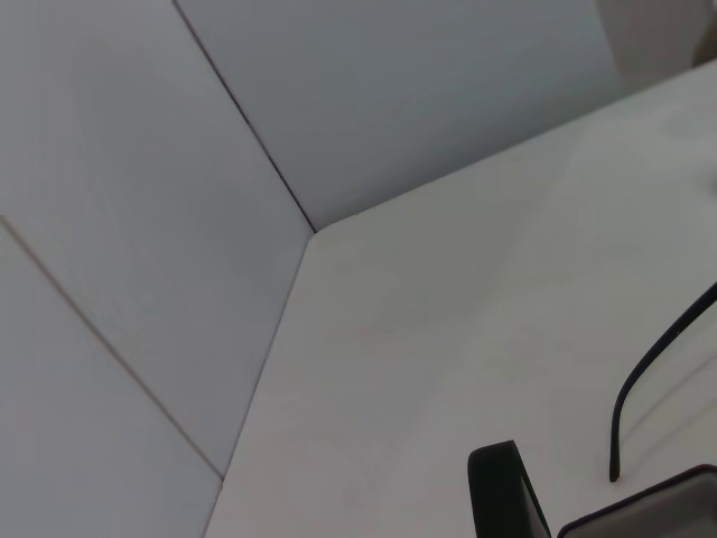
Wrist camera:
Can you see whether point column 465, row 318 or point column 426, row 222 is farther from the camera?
point column 426, row 222

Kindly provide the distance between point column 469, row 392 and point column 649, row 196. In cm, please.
22.1 cm

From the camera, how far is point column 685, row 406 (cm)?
36.8 cm

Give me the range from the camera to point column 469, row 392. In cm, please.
46.2 cm

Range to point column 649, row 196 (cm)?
53.8 cm

